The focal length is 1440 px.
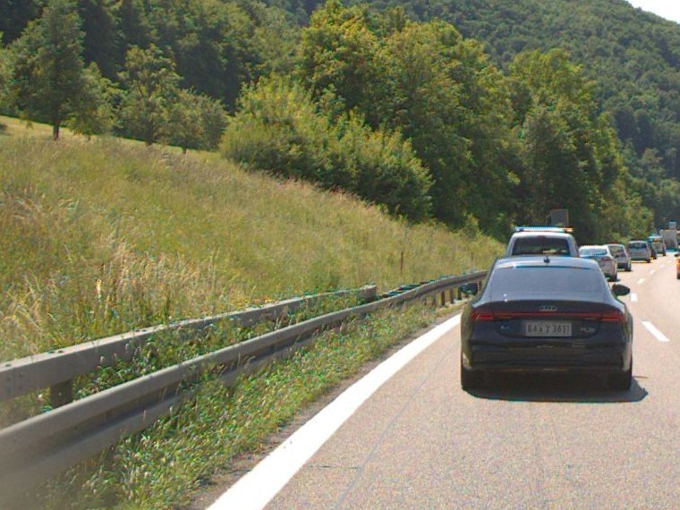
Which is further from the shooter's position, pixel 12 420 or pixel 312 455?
pixel 312 455

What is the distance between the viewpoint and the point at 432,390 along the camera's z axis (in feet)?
51.0

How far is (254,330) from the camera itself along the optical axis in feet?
49.7

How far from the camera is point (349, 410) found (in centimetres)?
1365

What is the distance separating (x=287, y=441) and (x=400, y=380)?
544 centimetres

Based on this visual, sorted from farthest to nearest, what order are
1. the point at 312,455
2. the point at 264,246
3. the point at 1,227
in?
the point at 264,246
the point at 1,227
the point at 312,455

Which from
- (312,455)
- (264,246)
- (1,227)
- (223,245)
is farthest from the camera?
(264,246)

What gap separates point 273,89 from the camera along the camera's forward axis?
7709cm

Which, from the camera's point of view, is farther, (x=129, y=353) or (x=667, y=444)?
(x=667, y=444)

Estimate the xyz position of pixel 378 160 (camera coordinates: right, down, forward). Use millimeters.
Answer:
(2063, -4882, 78897)

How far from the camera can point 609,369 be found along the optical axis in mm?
14467

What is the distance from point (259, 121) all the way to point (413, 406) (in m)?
61.6

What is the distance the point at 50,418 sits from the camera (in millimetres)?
8323

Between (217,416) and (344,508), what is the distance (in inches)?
82.8

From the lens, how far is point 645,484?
30.3 ft

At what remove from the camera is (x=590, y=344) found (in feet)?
47.7

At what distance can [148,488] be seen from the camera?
8.22 meters

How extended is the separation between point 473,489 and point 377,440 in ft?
7.85

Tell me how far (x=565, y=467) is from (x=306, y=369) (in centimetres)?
450

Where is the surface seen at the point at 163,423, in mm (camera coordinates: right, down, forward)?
(-1156, 1064, 9767)

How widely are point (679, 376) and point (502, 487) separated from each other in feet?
28.0

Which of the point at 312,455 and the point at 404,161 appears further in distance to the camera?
the point at 404,161

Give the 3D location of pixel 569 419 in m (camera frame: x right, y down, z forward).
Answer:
(2.06, 1.41, 12.87)
